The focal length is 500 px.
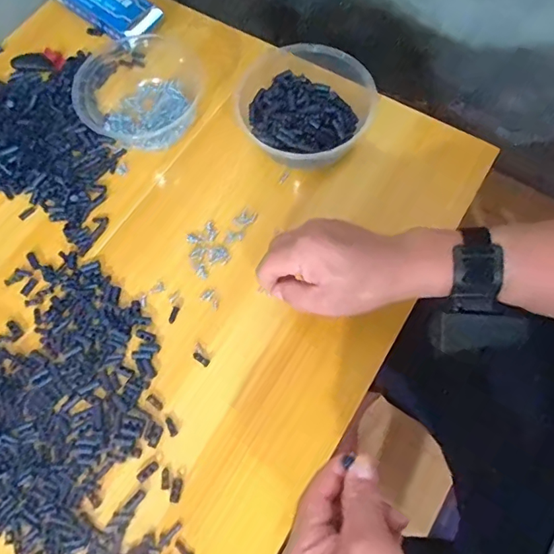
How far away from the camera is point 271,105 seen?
0.509m

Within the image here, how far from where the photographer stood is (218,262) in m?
0.496

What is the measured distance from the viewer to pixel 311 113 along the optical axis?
20.32 inches

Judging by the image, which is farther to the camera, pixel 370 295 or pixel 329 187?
pixel 329 187

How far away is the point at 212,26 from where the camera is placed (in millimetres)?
588

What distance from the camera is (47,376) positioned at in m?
0.465

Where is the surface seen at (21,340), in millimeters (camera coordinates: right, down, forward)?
(-238, 59, 479)

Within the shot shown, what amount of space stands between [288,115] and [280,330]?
8.64 inches

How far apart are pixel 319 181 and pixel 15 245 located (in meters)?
0.326

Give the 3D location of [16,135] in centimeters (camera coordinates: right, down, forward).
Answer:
(-27.8, -15.1, 53.6)

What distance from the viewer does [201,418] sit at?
1.481 ft

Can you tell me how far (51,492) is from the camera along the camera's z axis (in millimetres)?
434

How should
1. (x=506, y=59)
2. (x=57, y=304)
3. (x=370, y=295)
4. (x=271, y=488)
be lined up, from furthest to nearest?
(x=506, y=59), (x=57, y=304), (x=271, y=488), (x=370, y=295)

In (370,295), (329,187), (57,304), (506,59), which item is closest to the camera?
(370,295)

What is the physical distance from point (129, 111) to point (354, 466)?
1.436 ft

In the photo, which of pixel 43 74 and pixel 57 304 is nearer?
pixel 57 304

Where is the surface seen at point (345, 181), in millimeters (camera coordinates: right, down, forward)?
(78, -109, 563)

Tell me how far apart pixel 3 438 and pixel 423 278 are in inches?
15.01

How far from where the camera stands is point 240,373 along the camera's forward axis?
462mm

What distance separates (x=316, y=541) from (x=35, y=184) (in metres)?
0.436

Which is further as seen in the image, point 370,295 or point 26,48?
point 26,48

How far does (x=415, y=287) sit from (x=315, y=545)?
0.190m

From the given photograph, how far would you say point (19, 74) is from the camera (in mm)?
579
